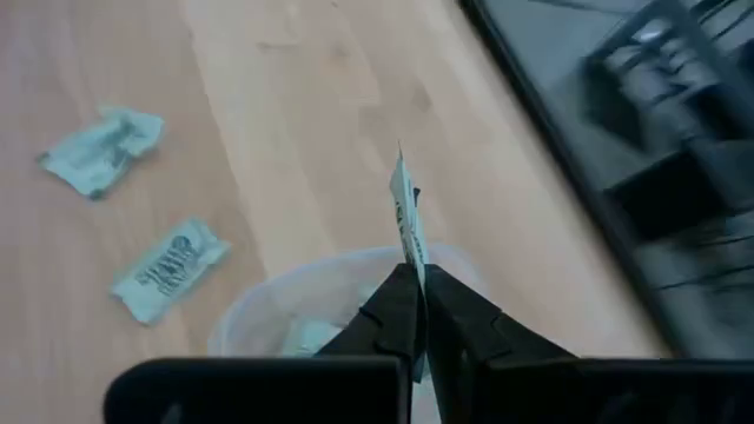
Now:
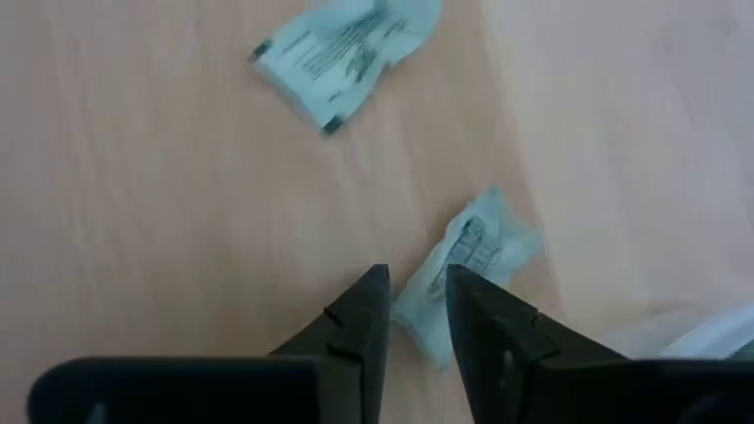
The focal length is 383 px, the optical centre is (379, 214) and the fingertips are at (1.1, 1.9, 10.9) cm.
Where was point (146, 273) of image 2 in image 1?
out of view
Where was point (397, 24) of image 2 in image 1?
[138, 133]
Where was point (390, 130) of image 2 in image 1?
[137, 192]
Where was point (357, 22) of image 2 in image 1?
[110, 136]
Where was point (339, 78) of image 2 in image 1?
[99, 167]
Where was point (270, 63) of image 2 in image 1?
[47, 165]
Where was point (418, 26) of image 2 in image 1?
[150, 133]
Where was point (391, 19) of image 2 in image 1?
[134, 131]
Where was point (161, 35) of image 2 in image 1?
out of view
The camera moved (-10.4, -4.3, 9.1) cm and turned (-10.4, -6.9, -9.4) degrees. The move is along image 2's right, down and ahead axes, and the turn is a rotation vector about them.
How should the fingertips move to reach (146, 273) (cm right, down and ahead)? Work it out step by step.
Match in image 1: out of view, so can't triangulate
Estimated depth ~ 9.1 cm
Right of the camera = (x - centre x) * depth / focal length = (146 - 379) * 9.1 / 383 = -5.5 cm
Down from the camera = (y - centre y) * depth / focal length = (273 - 214) * 9.1 / 383 = 1.4 cm
Offset = (right, down, depth) - fingertips = (-5.5, 1.4, 9.1) - (1.1, 1.9, 10.9) = (-6.6, -0.5, -1.8) cm
Would closing now pinch that exact spot? no
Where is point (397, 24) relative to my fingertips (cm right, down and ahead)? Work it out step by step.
Match in image 1: (138, 133)
Lens distortion: small
Corrected for the turn = (138, 133) rotated by (10.4, 6.9, 9.4) degrees = (207, 29)
Parallax in x = 207 - 397 = -190 px
Pixels from centre = 207 - 379 = -172 px
Depth = (focal length * move right - pixels from centre * move ahead) / parallax = (383 * (-10.4) - (-172) * 9.1) / (-190) = (-3983.2 - (-1565.2)) / (-190) = -2418 / (-190) = 12.7 cm
Right of the camera = (x - centre x) * depth / focal length = (397 - 379) * 12.7 / 383 = 0.6 cm
Down from the camera = (y - centre y) * depth / focal length = (24 - 214) * 12.7 / 383 = -6.3 cm
Offset = (right, down, depth) - fingertips = (0.6, -6.3, 12.7) - (1.1, 1.9, 10.9) = (-0.5, -8.2, 1.8) cm
Would closing now pinch that exact spot? no
